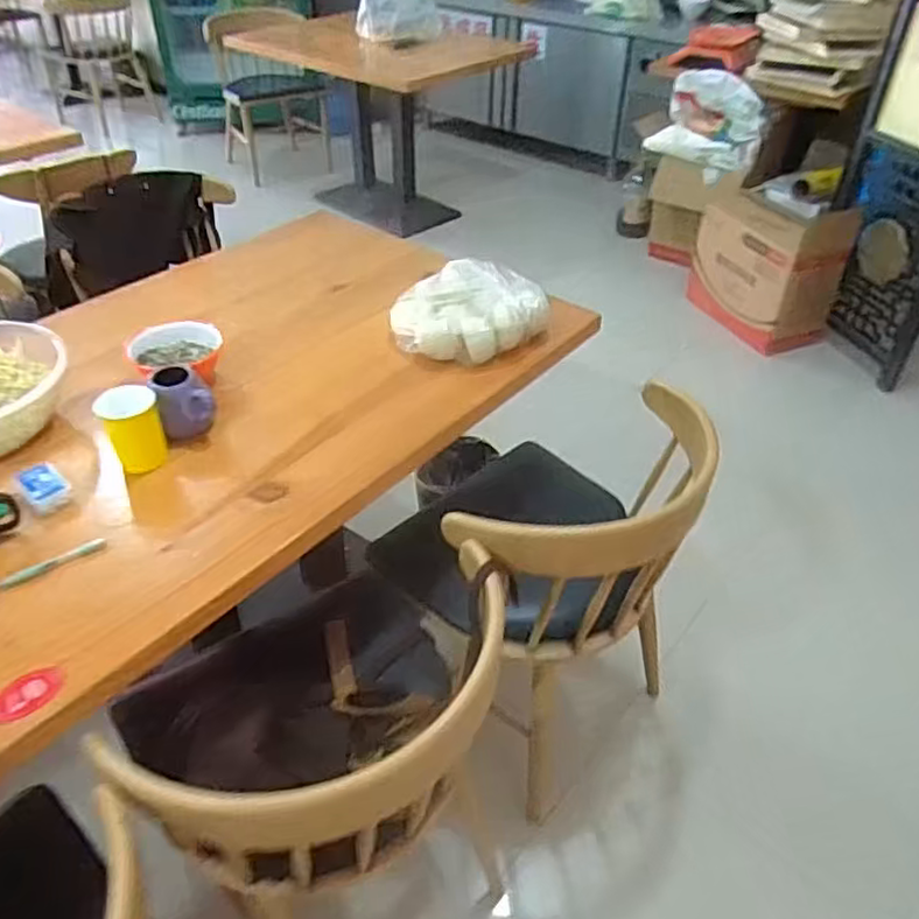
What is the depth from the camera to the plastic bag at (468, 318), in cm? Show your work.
Edges: (389, 311), (549, 311)
Real span parallel to the image plane ≈ 28.8 cm
Apparent span = 549 − 389 = 160 px
Focal length ≈ 750 px
Distance from the camera = focal length × real span / apparent span = 750 × 28.8 / 160 = 135.0 cm
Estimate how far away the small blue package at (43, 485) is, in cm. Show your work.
Edges: (31, 466), (56, 509)
Real span parallel to the image plane ≈ 6.9 cm
Apparent span = √((56 − 31)² + (509 − 466)²) = 50 px
Distance from the camera = focal length × real span / apparent span = 750 × 6.9 / 50 = 103.5 cm
